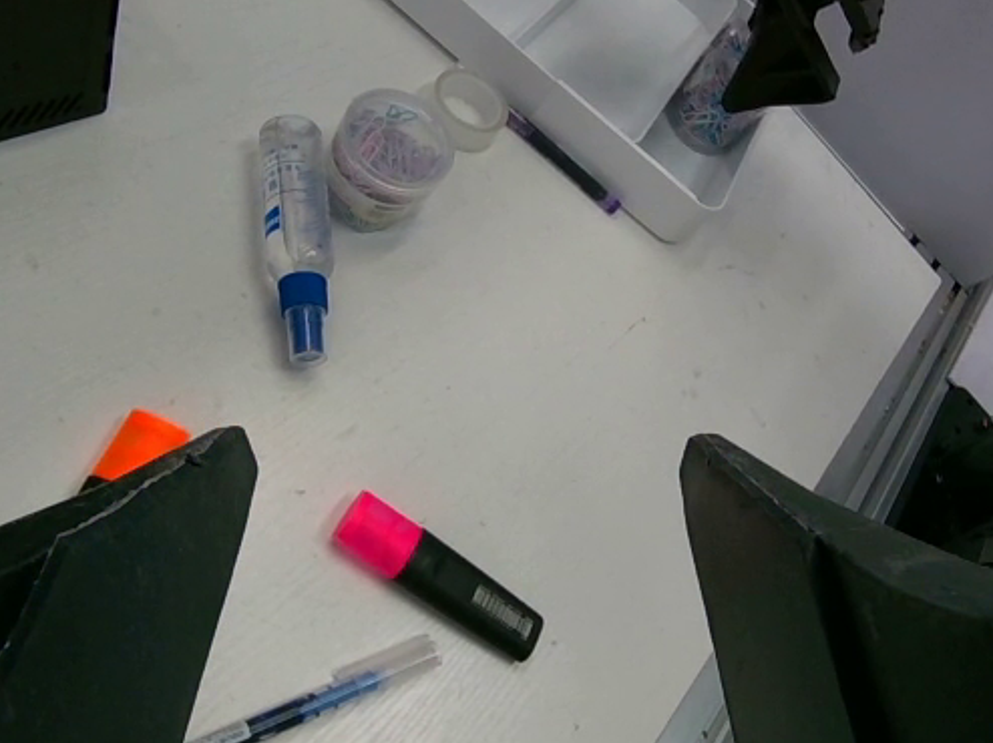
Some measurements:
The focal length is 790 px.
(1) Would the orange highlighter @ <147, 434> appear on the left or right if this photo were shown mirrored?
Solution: Right
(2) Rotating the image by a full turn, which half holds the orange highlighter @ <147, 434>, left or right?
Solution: Left
